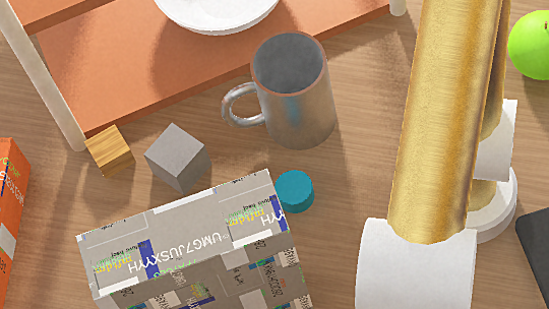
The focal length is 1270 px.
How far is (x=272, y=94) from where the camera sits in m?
1.109

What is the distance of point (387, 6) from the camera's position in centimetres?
124.4

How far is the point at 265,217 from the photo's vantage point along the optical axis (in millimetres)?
943

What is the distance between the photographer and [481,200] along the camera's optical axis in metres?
1.095

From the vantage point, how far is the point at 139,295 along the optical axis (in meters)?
0.951

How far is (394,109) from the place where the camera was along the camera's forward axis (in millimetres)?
1206

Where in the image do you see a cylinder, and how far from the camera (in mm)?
(295, 191), 1157 mm

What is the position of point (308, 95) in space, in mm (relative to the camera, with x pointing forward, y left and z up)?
(1112, -30, 52)

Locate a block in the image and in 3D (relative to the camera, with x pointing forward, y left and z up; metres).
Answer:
[110,151], at (1.195, 0.154, 0.002)

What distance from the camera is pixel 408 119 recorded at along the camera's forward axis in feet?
2.720

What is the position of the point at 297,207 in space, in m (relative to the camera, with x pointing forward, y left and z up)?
(1.159, -0.021, -0.049)

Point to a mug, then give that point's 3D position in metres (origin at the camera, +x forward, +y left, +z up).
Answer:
(288,73), at (1.197, -0.013, 0.077)

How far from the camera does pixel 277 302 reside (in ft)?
3.449
